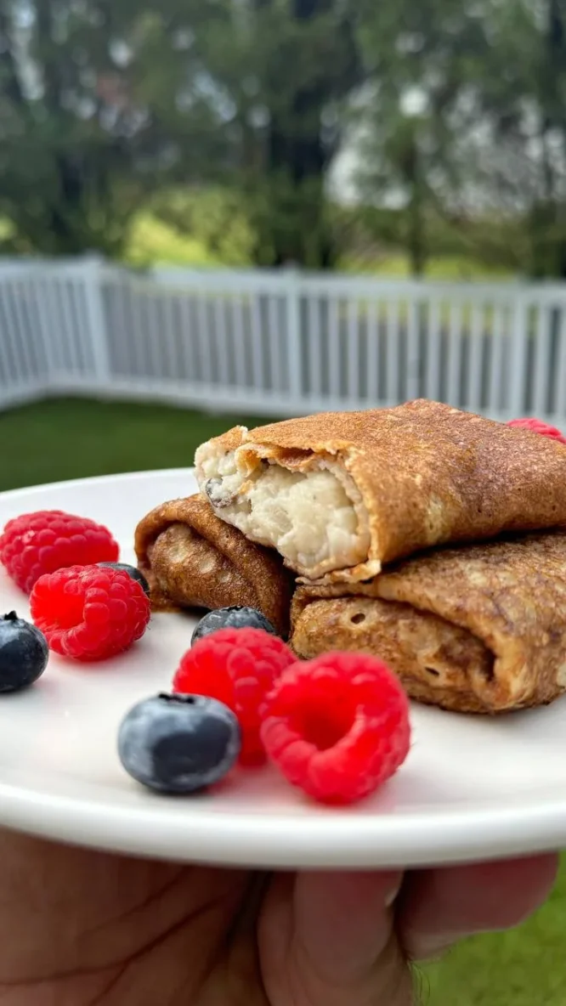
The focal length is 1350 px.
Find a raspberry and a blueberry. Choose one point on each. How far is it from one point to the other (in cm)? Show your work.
Raspberry: at (337, 726), depth ~ 19.3 cm
Blueberry: at (178, 743), depth ~ 18.6 cm
Gap across the image ~ 2.2 cm
Depth gap = 19.3 - 18.6 = 0.7 cm
Straight-line distance = sqrt(gap across the image**2 + depth gap**2) = sqrt(2.2**2 + 0.7**2) = 2.3 cm
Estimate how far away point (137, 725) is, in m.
0.190
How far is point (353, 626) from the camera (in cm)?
22.5
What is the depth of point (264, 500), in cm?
24.2
